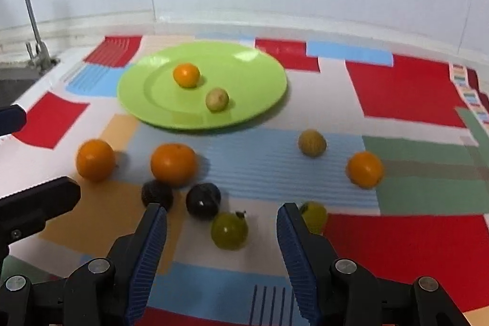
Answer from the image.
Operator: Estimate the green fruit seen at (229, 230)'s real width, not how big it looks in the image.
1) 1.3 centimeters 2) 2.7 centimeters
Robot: 2
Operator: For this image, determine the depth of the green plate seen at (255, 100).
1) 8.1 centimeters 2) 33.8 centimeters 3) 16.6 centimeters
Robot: 2
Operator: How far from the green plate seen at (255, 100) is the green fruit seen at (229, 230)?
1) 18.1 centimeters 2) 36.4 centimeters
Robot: 1
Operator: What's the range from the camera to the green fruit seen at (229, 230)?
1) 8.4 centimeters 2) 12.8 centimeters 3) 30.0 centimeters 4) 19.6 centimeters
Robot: 4
